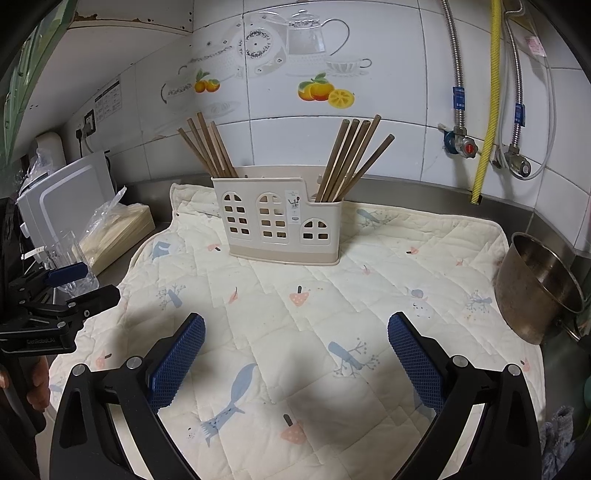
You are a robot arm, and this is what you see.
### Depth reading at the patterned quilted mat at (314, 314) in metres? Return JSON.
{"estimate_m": 0.279}

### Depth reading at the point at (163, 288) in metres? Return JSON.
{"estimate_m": 0.324}

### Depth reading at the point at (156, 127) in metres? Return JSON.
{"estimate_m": 0.431}

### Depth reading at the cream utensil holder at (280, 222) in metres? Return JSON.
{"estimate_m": 0.329}

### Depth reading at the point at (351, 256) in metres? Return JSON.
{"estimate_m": 0.374}

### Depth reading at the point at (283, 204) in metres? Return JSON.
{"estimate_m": 0.310}

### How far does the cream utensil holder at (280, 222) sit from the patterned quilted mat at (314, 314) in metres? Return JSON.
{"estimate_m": 0.139}

